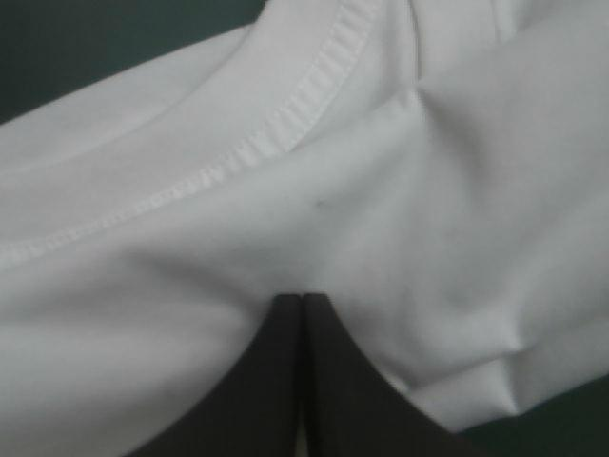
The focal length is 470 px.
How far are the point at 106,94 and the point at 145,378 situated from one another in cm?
6.8

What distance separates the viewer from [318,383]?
78mm

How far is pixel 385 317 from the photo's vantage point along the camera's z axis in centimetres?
12.2

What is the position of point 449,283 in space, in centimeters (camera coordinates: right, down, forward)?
(3.9, 2.0, 12.3)

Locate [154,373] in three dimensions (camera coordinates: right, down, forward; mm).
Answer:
(-35, 40, 113)

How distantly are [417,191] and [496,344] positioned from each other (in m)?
0.04

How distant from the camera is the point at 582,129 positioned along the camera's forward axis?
0.13m

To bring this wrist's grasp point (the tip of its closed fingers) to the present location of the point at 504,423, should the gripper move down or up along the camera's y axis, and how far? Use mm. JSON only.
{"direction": "down", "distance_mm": 31}

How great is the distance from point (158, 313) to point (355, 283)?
0.05 metres

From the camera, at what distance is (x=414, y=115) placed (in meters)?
0.12

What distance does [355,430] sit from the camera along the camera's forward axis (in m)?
0.06

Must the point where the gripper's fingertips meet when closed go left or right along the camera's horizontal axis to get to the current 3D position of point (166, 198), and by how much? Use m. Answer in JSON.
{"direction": "left", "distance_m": 0.034}

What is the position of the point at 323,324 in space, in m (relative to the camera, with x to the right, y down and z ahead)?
(0.005, 0.025, 0.098)

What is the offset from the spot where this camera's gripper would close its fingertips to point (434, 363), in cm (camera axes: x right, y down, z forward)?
(3.3, 1.0, 0.4)

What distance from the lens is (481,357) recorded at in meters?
0.12

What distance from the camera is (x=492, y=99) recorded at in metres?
0.13

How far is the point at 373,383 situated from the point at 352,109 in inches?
2.71

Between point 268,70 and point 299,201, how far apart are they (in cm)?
3.4

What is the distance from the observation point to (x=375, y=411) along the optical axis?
2.73 inches

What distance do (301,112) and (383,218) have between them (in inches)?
1.35

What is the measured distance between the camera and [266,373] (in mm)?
80

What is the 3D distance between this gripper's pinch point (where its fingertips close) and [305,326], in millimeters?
21
